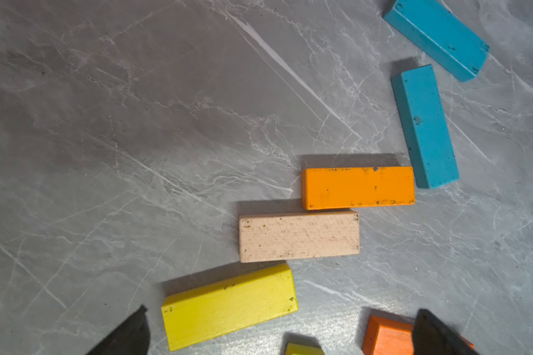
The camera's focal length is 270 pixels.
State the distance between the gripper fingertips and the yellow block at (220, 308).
10.2cm

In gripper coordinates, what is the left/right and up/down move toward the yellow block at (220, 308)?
left by 4.2cm and down by 6.9cm

